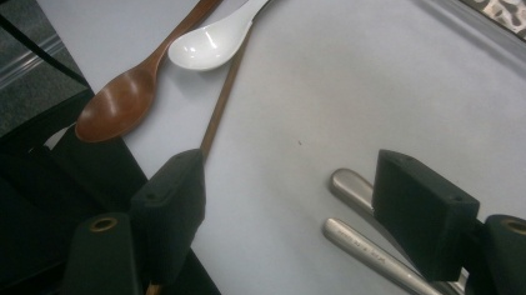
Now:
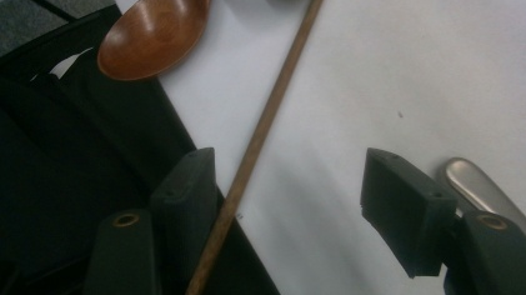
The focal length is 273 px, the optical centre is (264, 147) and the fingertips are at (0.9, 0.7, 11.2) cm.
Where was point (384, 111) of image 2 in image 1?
[288, 142]
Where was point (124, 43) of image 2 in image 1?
[95, 115]
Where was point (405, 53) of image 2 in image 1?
[299, 98]
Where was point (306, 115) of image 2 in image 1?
[231, 151]
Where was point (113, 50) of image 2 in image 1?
[86, 122]
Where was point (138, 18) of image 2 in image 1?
[105, 97]
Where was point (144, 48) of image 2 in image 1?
[110, 117]
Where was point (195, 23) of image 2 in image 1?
[146, 96]
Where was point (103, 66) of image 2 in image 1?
[79, 134]
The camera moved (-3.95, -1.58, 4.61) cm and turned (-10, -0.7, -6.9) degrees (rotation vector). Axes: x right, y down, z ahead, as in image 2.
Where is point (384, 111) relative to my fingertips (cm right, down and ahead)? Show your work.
Match in image 1: (288, 142)
Lens distortion: small
With the camera's turn undone = (288, 142) rotated by (10, 0.7, 6.9) degrees = (295, 97)
Disparity in x = 295 - 384 = -89 px
Pixels from centre = 295 - 264 = 31 px
Depth = (focal length * move right - pixels from centre * move ahead) / disparity = (273 * (-3.95) - 31 * 4.61) / (-89) = (-1078.35 - 142.91) / (-89) = -1221.26 / (-89) = 13.7 cm
Right of the camera = (x - centre x) * depth / focal length = (384 - 264) * 13.7 / 273 = 6.0 cm
Down from the camera = (y - centre y) * depth / focal length = (111 - 147) * 13.7 / 273 = -1.8 cm
From the fingertips = (right, down, depth) - fingertips = (6.0, -1.8, 13.7) - (0.9, 0.7, 11.2) = (5.1, -2.5, 2.5) cm
Is that point where the fingertips would close? no
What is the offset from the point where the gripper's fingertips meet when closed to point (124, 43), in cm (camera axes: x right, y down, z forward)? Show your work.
Match in image 1: (95, 115)
Lens distortion: small, but the point shifts too little to triangulate reliably
Estimated depth ~ 13.1 cm
Right of the camera = (x - centre x) * depth / focal length = (124 - 264) * 13.1 / 273 = -6.7 cm
Down from the camera = (y - centre y) * depth / focal length = (43 - 147) * 13.1 / 273 = -5.0 cm
From the fingertips = (right, down, depth) - fingertips = (-6.7, -5.0, 13.1) - (0.9, 0.7, 11.2) = (-7.6, -5.7, 1.9) cm
Is that point where the fingertips would close? no
